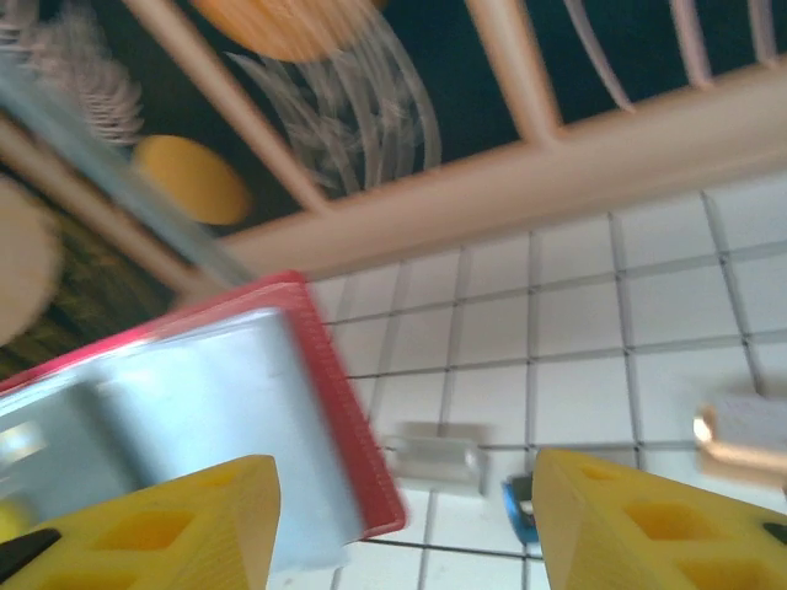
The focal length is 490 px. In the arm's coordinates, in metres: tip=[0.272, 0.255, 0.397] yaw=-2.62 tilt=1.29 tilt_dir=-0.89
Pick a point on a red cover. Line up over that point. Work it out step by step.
Red cover: pixel (285, 291)
Going straight down, the gripper lands: below the image
Gap right in the image ≈ -0.039 m
Gap up in the image ≈ 0.070 m
Image right, in the arm's axes = (cos(yaw), sin(yaw)) = (cos(-2.62), sin(-2.62)) = (-0.867, -0.498)
Image up, in the arm's axes = (-sin(yaw), cos(yaw)) = (0.498, -0.867)
Move = gap right × image right + gap up × image up = -0.039 × (-0.867, -0.498) + 0.070 × (0.498, -0.867) = (0.069, -0.041) m
New position = tip + move = (0.272, 0.255) + (0.069, -0.041) = (0.341, 0.214) m
Length of the move = √(0.069² + (-0.041)²) = 0.080 m
Lined up before the move (within 0.02 m)? 0.080 ≥ 0.02, so no
